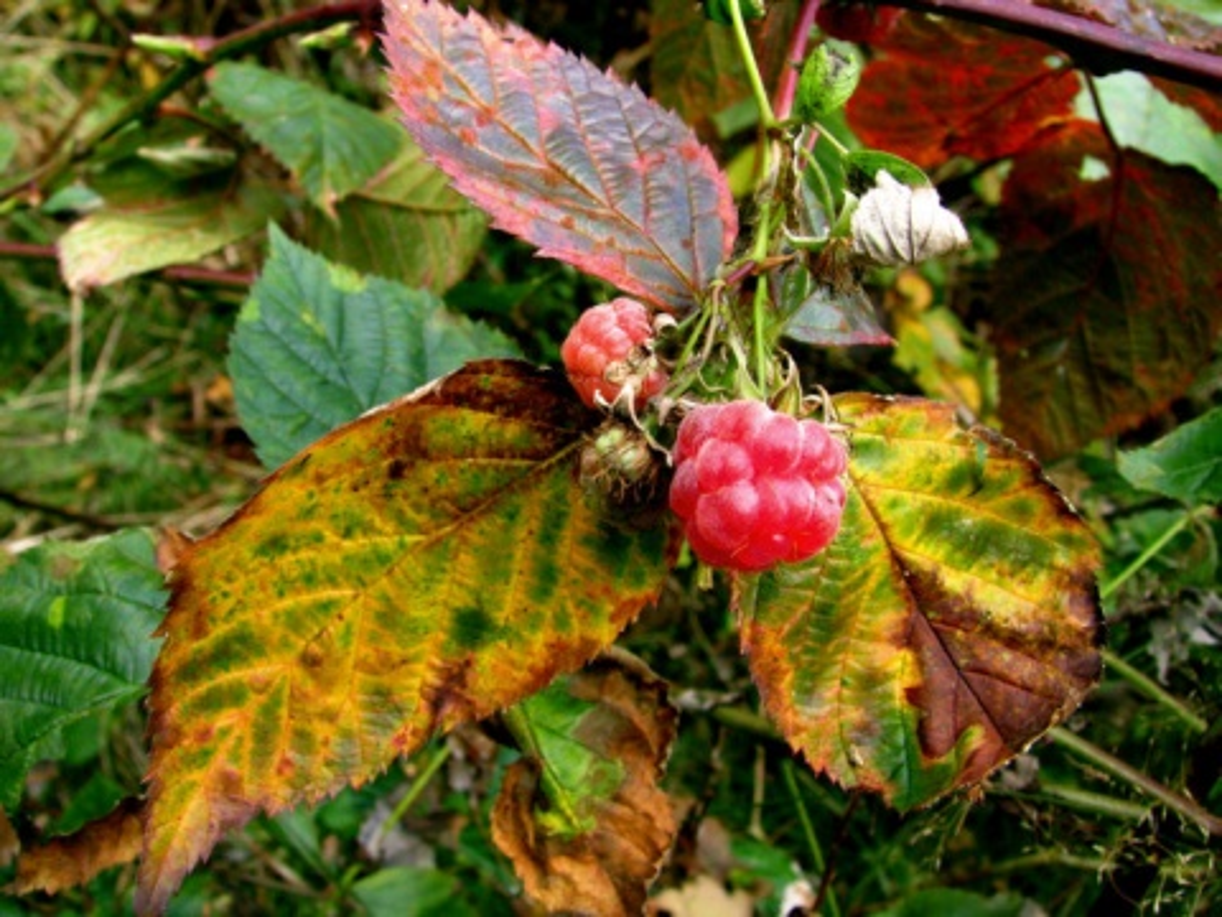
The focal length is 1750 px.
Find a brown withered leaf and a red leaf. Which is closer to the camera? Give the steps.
Brown withered leaf: pixel (82, 852), depth ~ 23.2 cm
Red leaf: pixel (958, 92), depth ~ 26.1 cm
Compare the depths: 23.2 < 26.1
Closer: brown withered leaf
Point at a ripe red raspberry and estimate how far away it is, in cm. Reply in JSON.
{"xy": [757, 485], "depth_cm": 16.8}
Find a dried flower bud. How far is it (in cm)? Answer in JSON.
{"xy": [902, 225], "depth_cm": 17.2}
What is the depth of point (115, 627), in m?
0.231
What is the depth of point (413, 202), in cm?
30.5
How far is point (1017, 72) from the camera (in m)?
0.256
